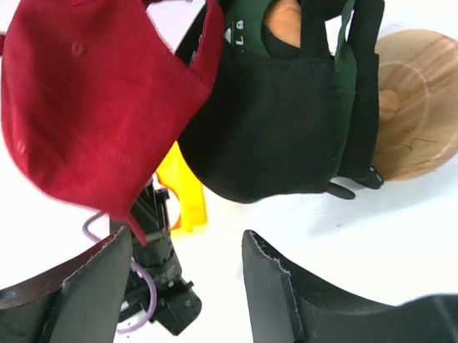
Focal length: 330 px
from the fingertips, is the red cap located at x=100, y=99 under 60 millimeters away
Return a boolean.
false
